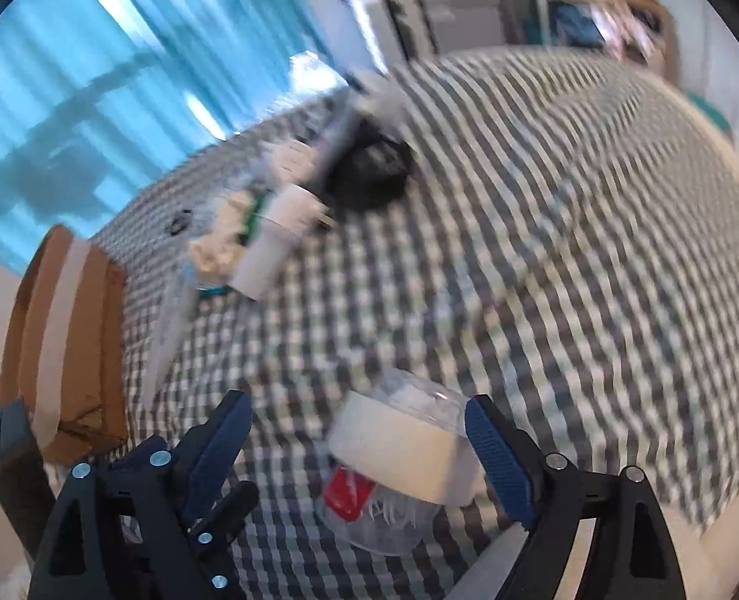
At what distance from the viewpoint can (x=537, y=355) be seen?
6.41 inches

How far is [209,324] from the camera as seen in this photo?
10.18 inches

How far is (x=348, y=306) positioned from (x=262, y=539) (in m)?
0.184

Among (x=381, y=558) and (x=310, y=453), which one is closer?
(x=381, y=558)

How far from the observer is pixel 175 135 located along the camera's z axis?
132.9 centimetres

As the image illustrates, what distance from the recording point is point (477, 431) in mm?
95

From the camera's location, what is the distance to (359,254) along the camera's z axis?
232mm

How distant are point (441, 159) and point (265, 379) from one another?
0.752 feet

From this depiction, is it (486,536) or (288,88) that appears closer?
(486,536)

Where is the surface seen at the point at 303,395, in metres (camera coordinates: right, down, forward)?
(-0.042, 0.061, 0.188)

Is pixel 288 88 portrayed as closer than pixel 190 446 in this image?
No

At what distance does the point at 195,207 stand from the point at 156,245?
0.252ft

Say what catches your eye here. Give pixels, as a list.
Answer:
- clear cotton-swab jar (400, 457)

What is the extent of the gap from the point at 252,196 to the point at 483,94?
0.254m

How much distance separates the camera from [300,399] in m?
0.188

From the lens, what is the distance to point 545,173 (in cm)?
21.0

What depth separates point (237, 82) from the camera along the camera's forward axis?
1470mm

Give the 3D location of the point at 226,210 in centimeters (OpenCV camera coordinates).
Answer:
(-12.6, -8.1, 24.7)
